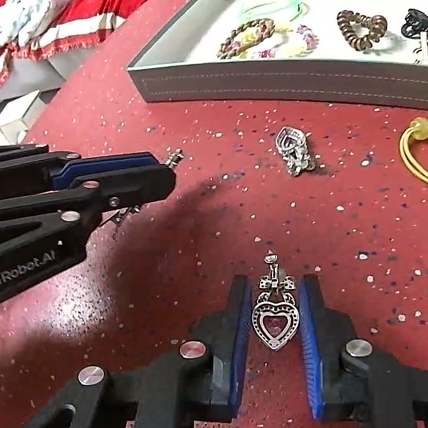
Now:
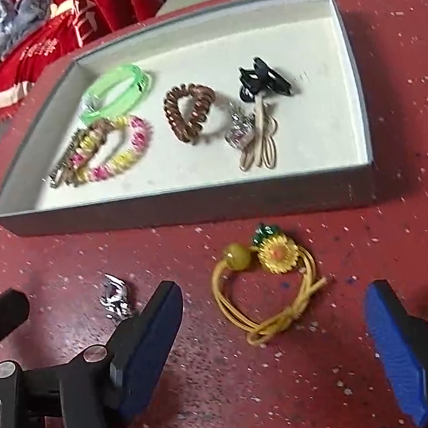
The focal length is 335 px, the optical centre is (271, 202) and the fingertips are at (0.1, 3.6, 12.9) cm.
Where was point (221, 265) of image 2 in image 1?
[409, 130]
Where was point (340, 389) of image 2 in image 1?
out of view
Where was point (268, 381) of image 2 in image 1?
out of view
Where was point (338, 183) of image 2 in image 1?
out of view
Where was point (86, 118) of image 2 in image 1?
[245, 17]
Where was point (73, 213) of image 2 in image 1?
[255, 70]
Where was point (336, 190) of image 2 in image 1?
out of view
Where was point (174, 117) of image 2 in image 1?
[347, 29]
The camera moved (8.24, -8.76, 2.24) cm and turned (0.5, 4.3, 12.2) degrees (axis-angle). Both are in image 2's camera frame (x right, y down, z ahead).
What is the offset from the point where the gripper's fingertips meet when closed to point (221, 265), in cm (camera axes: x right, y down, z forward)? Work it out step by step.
Same point in image 1: (409, 130)
Lens distortion: large, but it mostly cancels out here
With the camera's turn undone = (409, 130) rotated by (-0.5, -4.3, -12.2) degrees = (363, 111)
Parallax in y = 111 - 265 = -154 px
Pixels from centre = 111 - 202 = -91 px
Depth = (focal length * move down - pixels from centre * move ahead) / parallax = (335 * (-8.76) - (-91) * 2.24) / (-154) = (-2934.6 - (-203.84)) / (-154) = -2730.76 / (-154) = 17.7 cm
Right of the camera = (x - centre x) * depth / focal length = (221 - 271) * 17.7 / 335 = -2.6 cm
Down from the camera = (y - centre y) * depth / focal length = (265 - 202) * 17.7 / 335 = 3.3 cm
Offset = (right, down, depth) - fingertips = (-2.6, 3.3, 17.7) - (0.1, 3.6, 12.9) = (-2.7, -0.3, 4.8) cm
Between the fingers? no
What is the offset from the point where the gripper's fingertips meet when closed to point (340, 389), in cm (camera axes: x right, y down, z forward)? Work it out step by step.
Same point in image 1: out of view, so can't triangulate
Estimated depth ~ 13.0 cm
Right of the camera ~ 3.0 cm
Down from the camera ~ 8.3 cm
Offset = (right, down, depth) - fingertips = (3.0, 8.3, 13.0) - (0.1, 3.6, 12.9) = (2.9, 4.7, 0.1) cm
Between the fingers? no
